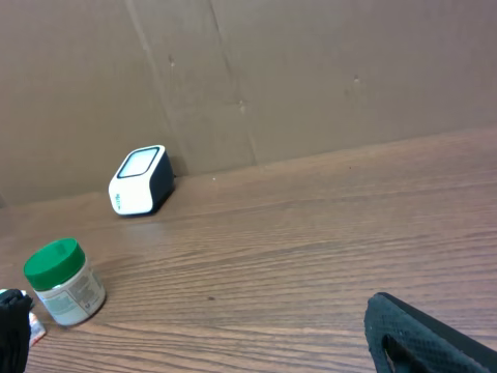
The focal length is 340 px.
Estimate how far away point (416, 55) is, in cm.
48.7
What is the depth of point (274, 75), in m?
0.562
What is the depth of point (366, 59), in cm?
50.9
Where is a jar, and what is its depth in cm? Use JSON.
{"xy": [69, 289], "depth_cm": 37.5}
